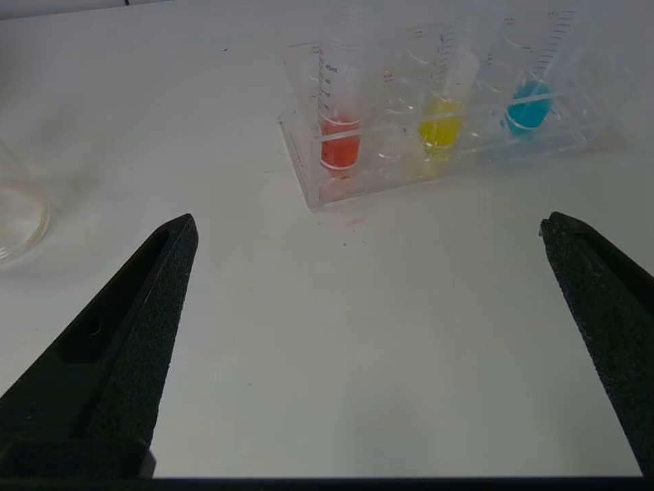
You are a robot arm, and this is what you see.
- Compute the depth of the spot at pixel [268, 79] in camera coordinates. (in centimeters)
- 37.4 centimeters
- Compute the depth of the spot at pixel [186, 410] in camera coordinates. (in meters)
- 0.251 meters
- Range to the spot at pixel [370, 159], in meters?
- 0.337 meters
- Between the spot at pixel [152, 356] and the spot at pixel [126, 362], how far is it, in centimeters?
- 1.2 centimeters
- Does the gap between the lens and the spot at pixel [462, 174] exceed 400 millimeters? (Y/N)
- N
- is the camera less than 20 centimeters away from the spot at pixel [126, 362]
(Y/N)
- Y
